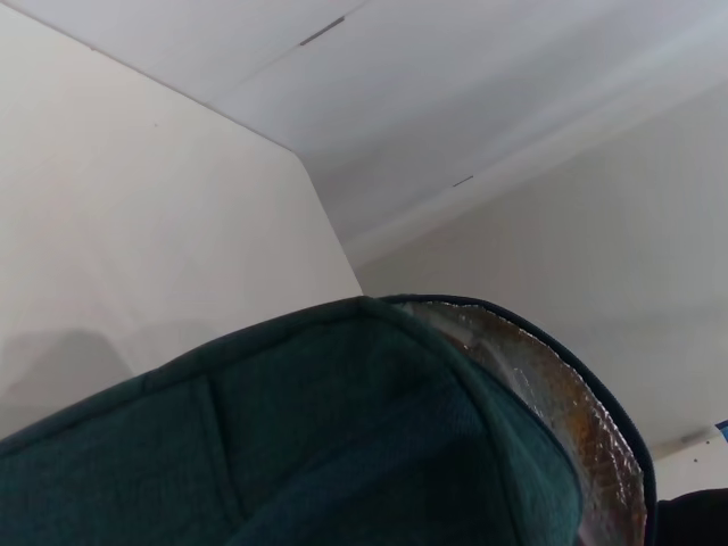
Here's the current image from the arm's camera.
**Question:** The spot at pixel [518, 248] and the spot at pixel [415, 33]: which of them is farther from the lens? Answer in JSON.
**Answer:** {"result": "spot at pixel [518, 248]"}

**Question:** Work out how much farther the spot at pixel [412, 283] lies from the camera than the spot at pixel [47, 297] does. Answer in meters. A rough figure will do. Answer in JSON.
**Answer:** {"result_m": 1.19}

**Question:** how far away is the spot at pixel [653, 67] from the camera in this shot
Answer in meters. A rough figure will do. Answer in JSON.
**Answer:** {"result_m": 1.08}

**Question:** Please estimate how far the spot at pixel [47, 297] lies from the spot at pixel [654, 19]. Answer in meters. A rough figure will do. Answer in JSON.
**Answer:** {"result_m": 0.82}

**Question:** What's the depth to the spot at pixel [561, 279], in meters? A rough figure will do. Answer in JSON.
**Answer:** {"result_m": 1.46}

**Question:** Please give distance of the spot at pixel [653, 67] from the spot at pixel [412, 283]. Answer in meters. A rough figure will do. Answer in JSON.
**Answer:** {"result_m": 0.64}

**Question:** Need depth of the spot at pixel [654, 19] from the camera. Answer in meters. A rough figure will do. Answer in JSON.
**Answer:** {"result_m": 0.87}

